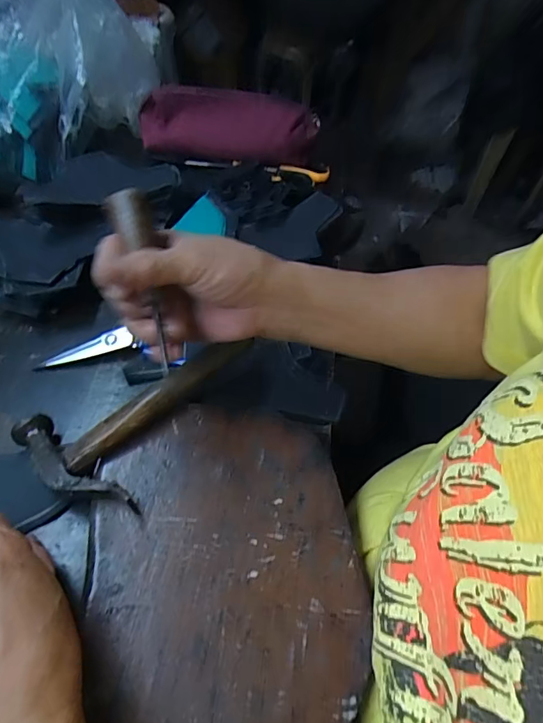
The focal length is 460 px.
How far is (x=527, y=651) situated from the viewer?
0.180 meters

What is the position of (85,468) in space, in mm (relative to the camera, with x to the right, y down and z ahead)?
(-130, 75, 323)

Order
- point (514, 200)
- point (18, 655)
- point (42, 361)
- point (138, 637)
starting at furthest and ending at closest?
point (514, 200), point (42, 361), point (138, 637), point (18, 655)

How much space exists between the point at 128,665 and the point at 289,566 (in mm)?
107

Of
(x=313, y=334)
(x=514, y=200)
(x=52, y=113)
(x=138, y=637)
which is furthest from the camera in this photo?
(x=514, y=200)

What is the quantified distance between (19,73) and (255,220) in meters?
0.322

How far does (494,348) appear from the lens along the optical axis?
1.093 feet

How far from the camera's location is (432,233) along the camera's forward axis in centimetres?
171.5

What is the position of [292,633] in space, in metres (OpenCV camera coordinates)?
(0.012, 0.163, 0.278)

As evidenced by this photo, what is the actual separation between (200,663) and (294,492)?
0.383 feet

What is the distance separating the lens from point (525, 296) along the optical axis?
0.958 feet

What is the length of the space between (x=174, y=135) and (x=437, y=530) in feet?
1.809

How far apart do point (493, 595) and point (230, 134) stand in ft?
1.816

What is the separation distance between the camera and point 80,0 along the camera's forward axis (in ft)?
1.702

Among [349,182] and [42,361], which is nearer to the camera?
[42,361]

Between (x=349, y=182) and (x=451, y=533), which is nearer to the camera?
(x=451, y=533)

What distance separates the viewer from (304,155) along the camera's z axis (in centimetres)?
58.5

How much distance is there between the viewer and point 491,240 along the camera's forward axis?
1.757m

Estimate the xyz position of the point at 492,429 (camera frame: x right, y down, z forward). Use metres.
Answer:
(0.112, 0.034, 0.233)

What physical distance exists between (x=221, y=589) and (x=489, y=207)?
5.994ft

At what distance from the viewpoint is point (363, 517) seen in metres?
0.362

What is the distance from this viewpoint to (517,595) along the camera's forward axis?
197 millimetres

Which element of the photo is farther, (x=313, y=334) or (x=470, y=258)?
(x=470, y=258)
